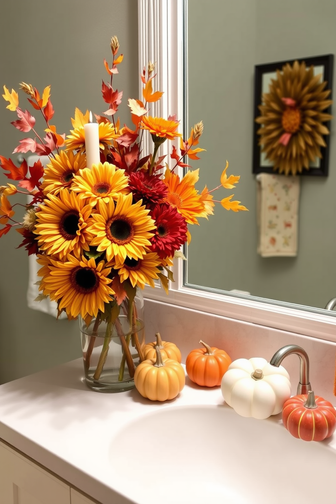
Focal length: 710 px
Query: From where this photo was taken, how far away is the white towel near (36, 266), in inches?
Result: The depth is 73.2 in.
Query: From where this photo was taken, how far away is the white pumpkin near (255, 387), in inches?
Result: The depth is 48.0 in.
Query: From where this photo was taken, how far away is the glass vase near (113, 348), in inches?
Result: The depth is 52.1 in.
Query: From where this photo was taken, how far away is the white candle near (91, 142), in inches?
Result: The depth is 47.9 in.
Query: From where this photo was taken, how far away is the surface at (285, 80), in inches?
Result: The depth is 51.6 in.
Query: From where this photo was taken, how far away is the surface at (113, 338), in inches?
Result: The depth is 51.8 in.
